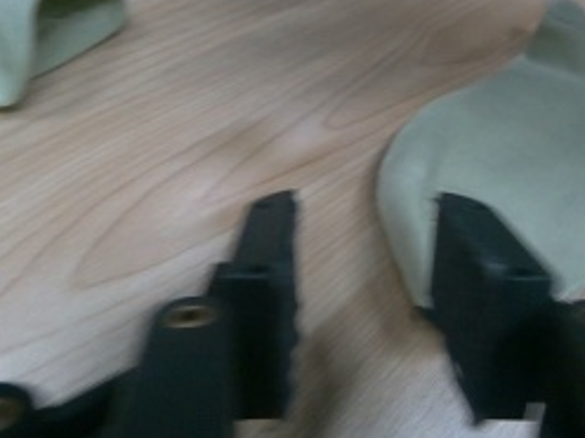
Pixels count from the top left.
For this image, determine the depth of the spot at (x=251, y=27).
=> 0.19 meters
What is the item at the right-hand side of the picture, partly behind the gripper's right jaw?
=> A pale green piece of fabric
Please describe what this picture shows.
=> The picture shows the dark jaws of a gripper above a light wood-grain surface, with pale green, fabric-like material at the right and in the upper left corner.
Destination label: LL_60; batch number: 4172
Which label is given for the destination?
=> The destination label is LL_60.
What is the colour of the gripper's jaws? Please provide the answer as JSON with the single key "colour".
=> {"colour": "black"}
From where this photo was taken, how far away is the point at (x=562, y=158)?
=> 0.18 meters
